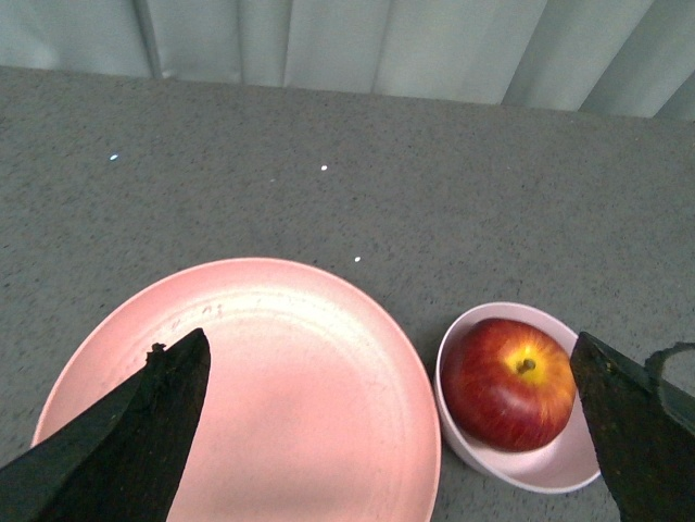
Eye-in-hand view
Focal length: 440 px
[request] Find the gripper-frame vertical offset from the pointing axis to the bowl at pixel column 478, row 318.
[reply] 11.5 cm down.
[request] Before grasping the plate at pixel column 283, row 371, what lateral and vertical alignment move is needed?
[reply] 5.2 cm to the left and 13.9 cm down.
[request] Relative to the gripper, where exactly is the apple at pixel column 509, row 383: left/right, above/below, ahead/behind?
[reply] 8.2 cm to the right, 11.2 cm down and 10.0 cm forward.
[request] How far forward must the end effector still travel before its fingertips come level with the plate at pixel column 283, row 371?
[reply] 13.9 cm.
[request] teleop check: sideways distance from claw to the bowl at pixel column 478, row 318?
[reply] 8.2 cm to the right.
